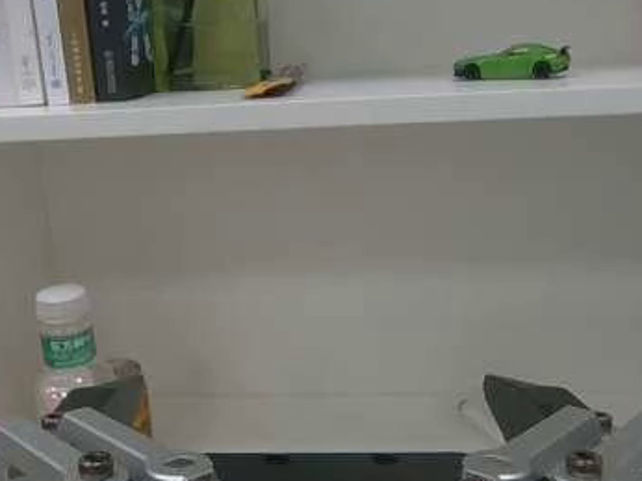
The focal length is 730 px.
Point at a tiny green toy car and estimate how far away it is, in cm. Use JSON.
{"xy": [524, 62], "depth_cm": 52.1}
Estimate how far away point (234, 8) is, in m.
0.573
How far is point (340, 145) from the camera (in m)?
0.723
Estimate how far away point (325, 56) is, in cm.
70.1
